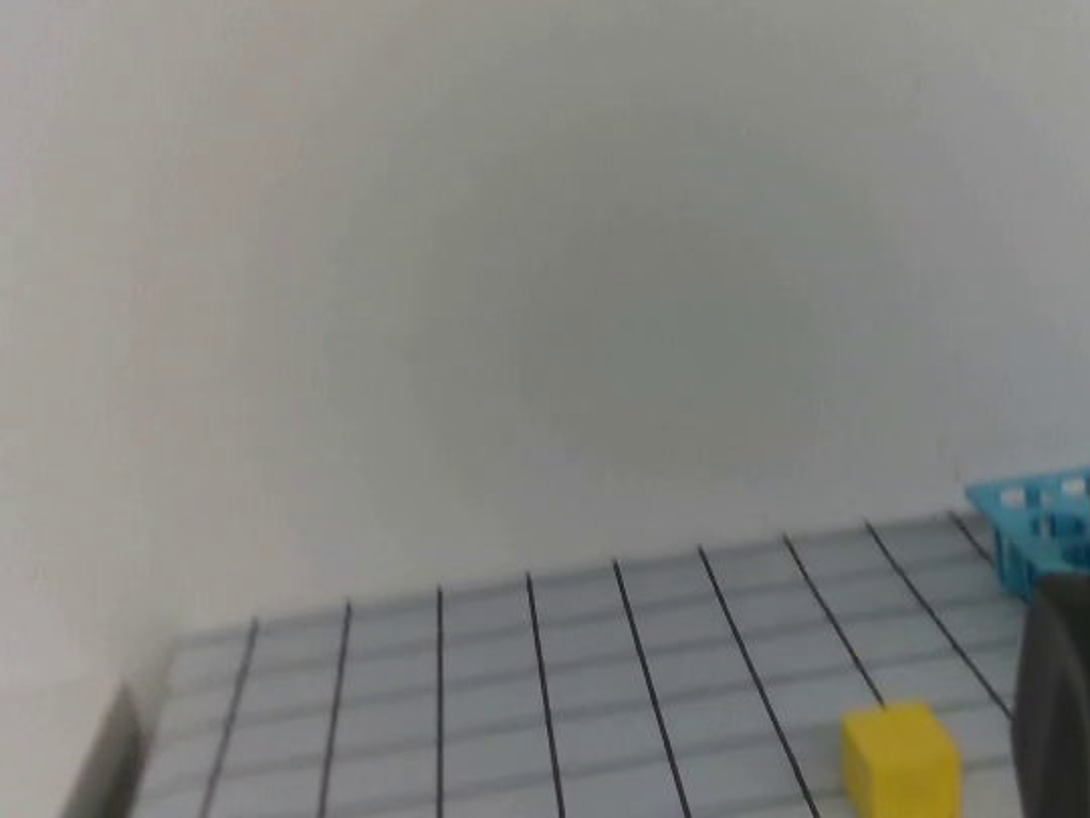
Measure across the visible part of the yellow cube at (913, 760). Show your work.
True size ~ 4.9 cm
Edge pixels: (842, 760), (957, 760)
Size in pixels = 957 - 842 = 115 px
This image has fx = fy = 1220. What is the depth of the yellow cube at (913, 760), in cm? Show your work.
Depth = focal length * true size / size in pixels = 1220 * 4.9 / 115 = 52.0 cm
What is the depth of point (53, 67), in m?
0.597
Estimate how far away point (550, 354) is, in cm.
68.6
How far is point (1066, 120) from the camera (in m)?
0.677
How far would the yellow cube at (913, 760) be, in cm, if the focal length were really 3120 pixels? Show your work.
Depth = focal length * true size / size in pixels = 3120 * 4.9 / 115 = 132.9 cm
